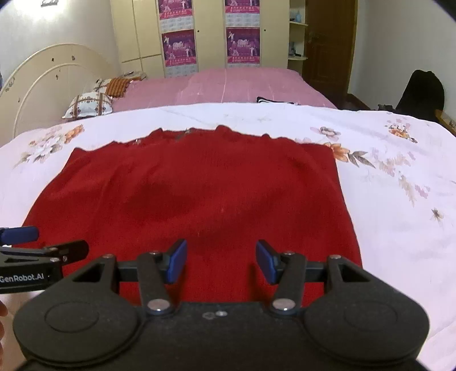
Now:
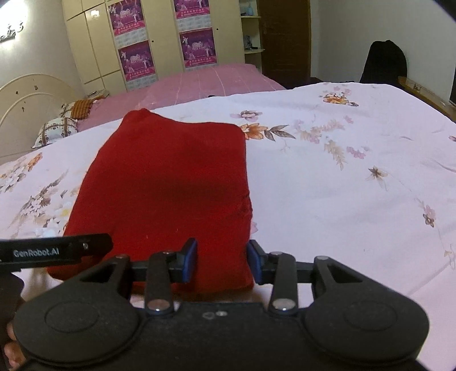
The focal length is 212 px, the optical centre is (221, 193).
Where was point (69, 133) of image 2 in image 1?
[103, 109]
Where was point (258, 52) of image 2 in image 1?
[301, 60]
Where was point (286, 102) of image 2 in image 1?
[359, 125]
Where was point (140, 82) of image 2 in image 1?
[179, 70]
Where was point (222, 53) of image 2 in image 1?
[267, 55]
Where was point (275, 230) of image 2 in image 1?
[374, 258]
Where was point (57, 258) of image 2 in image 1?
moved
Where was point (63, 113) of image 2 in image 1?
[97, 88]
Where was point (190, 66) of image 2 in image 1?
[232, 62]
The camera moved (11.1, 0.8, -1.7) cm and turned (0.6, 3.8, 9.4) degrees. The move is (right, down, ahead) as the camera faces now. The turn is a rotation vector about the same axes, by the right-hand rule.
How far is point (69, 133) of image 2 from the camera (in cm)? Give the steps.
Match in image 1: (103, 109)
Lens distortion: too large to triangulate
Estimated depth ≈ 117.0 cm
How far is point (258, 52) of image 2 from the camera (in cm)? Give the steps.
Match in image 1: (301, 60)
Lens distortion: too large to triangulate
Estimated depth ≈ 234.9 cm
